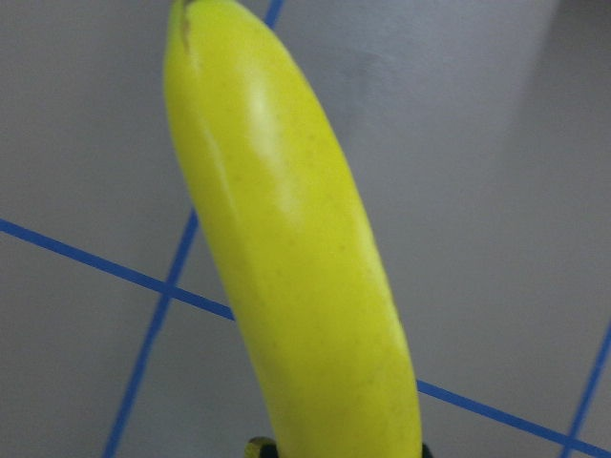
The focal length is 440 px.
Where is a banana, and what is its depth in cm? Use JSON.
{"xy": [270, 183], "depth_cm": 10.1}
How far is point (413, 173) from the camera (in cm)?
39.7
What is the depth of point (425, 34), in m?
0.393
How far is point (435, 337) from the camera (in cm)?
40.4
